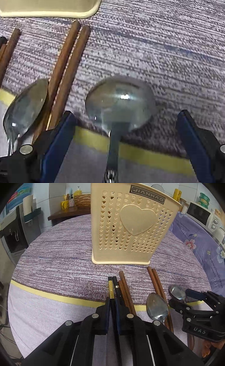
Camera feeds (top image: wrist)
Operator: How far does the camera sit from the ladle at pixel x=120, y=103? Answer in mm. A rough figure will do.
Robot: 109
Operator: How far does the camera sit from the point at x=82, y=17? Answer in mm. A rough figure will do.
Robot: 164
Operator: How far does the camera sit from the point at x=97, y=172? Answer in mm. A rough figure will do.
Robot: 114
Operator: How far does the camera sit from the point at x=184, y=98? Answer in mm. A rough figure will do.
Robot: 127
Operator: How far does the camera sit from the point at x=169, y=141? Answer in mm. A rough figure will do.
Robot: 117
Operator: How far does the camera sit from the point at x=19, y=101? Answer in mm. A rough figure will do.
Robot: 129
